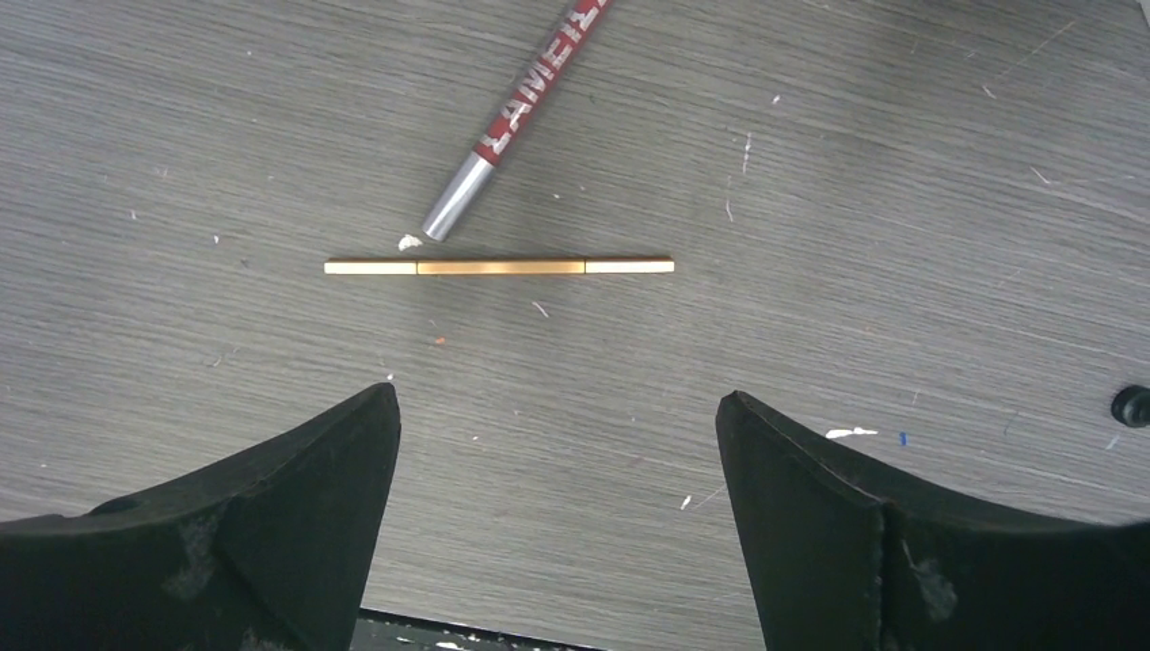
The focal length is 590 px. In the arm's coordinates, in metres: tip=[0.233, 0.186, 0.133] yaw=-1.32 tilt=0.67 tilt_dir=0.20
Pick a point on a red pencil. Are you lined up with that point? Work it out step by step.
Red pencil: at (529, 110)
Where the gripper would land if lowered straight down: (549, 318)
Offset right in the image ≈ -0.007 m
Offset up in the image ≈ 0.088 m
Image right, in the arm's axes = (cos(yaw), sin(yaw)) = (cos(-1.32), sin(-1.32)) = (0.248, -0.969)
Image up, in the arm's axes = (-sin(yaw), cos(yaw)) = (0.969, 0.248)
Move = offset right * image right + offset up * image up = -0.007 * (0.248, -0.969) + 0.088 * (0.969, 0.248) = (0.084, 0.029) m
New position = tip + move = (0.233, 0.186) + (0.084, 0.029) = (0.317, 0.215) m
Length of the move = sqrt(0.084^2 + 0.029^2) = 0.089 m
Lined up (within 0.02 m)? 0.089 >= 0.02, so no
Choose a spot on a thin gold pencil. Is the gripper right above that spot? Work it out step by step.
Thin gold pencil: at (499, 266)
Where the gripper would land if lowered straight down: (549, 318)
Offset right in the image ≈ -0.022 m
Offset up in the image ≈ 0.024 m
Image right, in the arm's axes = (cos(yaw), sin(yaw)) = (cos(-1.32), sin(-1.32)) = (0.248, -0.969)
Image up, in the arm's axes = (-sin(yaw), cos(yaw)) = (0.969, 0.248)
Move = offset right * image right + offset up * image up = -0.022 * (0.248, -0.969) + 0.024 * (0.969, 0.248) = (0.018, 0.027) m
New position = tip + move = (0.233, 0.186) + (0.018, 0.027) = (0.251, 0.213) m
Length of the move = sqrt(0.018^2 + 0.027^2) = 0.032 m
Lined up (within 0.02 m)? 0.032 >= 0.02, so no
